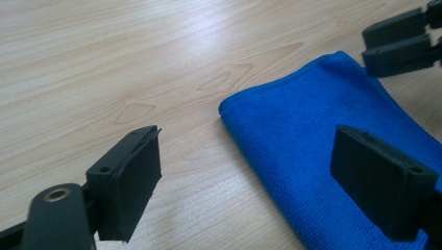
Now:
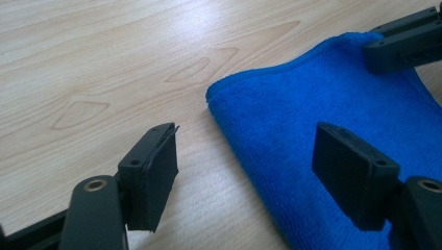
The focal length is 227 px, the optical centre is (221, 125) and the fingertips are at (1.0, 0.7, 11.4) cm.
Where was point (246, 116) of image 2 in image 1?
[250, 124]
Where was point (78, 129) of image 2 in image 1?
[134, 124]
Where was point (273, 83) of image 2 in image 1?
[271, 97]
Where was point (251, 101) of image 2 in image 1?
[254, 112]
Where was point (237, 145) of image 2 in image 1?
[244, 146]
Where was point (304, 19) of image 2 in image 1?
[307, 41]
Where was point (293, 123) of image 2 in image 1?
[286, 128]
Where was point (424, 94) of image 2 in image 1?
[391, 102]
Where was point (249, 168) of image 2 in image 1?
[254, 163]
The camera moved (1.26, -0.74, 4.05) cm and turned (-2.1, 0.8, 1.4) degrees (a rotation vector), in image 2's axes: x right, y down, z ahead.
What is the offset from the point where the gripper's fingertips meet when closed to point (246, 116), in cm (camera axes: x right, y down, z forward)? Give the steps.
Match in image 1: (250, 124)
Lens distortion: too large to triangulate
Depth ≈ 12.4 cm
Right of the camera = (x - centre x) × depth / focal length = (246 - 221) × 12.4 / 227 = 1.4 cm
Down from the camera = (y - centre y) × depth / focal length = (116 - 125) × 12.4 / 227 = -0.5 cm
Offset = (right, down, depth) - fingertips = (1.4, -0.5, 12.4) - (1.0, 0.7, 11.4) = (0.4, -1.2, 1.0) cm
Would the fingertips close on that exact spot? maybe
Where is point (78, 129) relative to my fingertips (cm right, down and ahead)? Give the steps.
Match in image 1: (134, 124)
Lens distortion: small
Without the rotation = (134, 124) rotated by (2.1, -0.8, -1.4) degrees = (130, 118)
Parallax in x = 130 - 78 = 52 px
Pixels from centre = 130 - 221 = -91 px
Depth = (focal length × move right - pixels from centre × move ahead) / parallax = (227 × 1.26 - (-91) × 4.05) / 52 = (286.02 - (-368.55)) / 52 = 654.57 / 52 = 12.6 cm
Right of the camera = (x - centre x) × depth / focal length = (78 - 221) × 12.6 / 227 = -7.9 cm
Down from the camera = (y - centre y) × depth / focal length = (129 - 125) × 12.6 / 227 = 0.2 cm
Offset = (right, down, depth) - fingertips = (-7.9, 0.2, 12.6) - (1.0, 0.7, 11.4) = (-8.9, -0.5, 1.2) cm
Would the fingertips close on that exact spot? no
